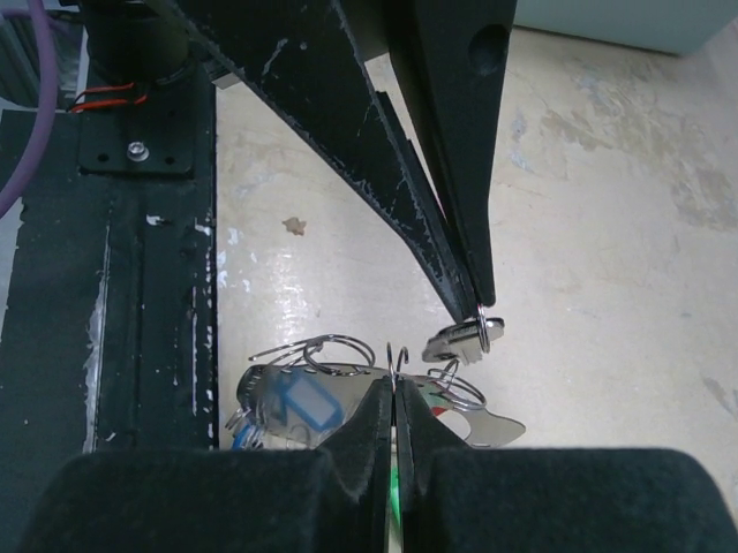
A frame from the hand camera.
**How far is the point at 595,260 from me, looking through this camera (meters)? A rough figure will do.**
0.40 m.

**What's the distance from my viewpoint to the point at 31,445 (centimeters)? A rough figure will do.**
27 cm.

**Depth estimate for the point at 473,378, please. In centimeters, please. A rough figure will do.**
34 cm.

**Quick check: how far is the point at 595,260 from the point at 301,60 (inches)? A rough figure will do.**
15 in.

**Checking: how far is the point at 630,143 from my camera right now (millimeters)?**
472 mm.

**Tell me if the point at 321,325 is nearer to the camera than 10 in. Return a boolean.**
False

